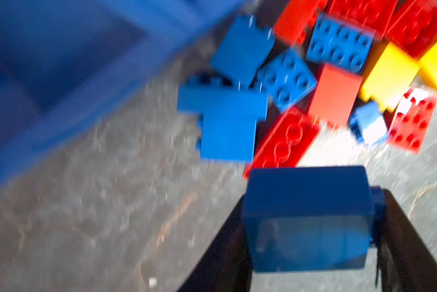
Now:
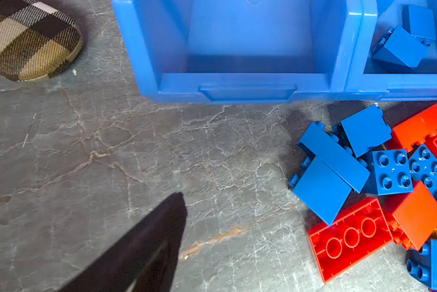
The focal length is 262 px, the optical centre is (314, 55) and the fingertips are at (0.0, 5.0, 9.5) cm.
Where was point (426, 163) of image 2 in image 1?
[329, 35]
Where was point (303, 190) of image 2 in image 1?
[209, 151]
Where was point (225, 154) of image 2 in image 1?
[134, 152]
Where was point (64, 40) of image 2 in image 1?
out of view
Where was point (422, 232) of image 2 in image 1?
[343, 110]
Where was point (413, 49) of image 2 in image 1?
out of view
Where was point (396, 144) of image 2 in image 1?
[281, 45]
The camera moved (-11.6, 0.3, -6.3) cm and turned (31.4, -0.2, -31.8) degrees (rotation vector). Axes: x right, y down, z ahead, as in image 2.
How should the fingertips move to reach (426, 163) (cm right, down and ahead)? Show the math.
In image 1: (329, 35)
Lens distortion: small
Without the rotation = (329, 35) rotated by (-31.4, 0.2, 31.8) degrees = (298, 194)
Disparity in x = 298 - 426 = -128 px
Pixels from centre = 298 - 314 = -16 px
Depth = (focal length * move right - pixels from centre * move ahead) / disparity = (262 * (-11.6) - (-16) * (-6.3)) / (-128) = (-3039.2 - 100.8) / (-128) = -3140 / (-128) = 24.5 cm
Right of the camera ~ 10.5 cm
Down from the camera ~ 9.4 cm
Offset = (right, down, depth) - fingertips = (10.5, 9.4, 24.5) - (0.0, 5.0, 9.5) = (10.5, 4.4, 15.0) cm
Between the fingers? no
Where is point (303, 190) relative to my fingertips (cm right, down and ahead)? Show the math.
In image 1: (209, 151)
Lens distortion: small
Without the rotation = (209, 151) rotated by (-31.4, 0.2, 31.8) degrees = (76, 253)
Disparity in x = 76 - 303 = -227 px
Pixels from centre = 76 - 314 = -238 px
Depth = (focal length * move right - pixels from centre * move ahead) / disparity = (262 * (-11.6) - (-238) * (-6.3)) / (-227) = (-3039.2 - 1499.4) / (-227) = -4538.6 / (-227) = 20.0 cm
Right of the camera ~ -0.8 cm
Down from the camera ~ 9.7 cm
Offset = (right, down, depth) - fingertips = (-0.8, 9.7, 20.0) - (0.0, 5.0, 9.5) = (-0.8, 4.7, 10.5) cm
Between the fingers? no
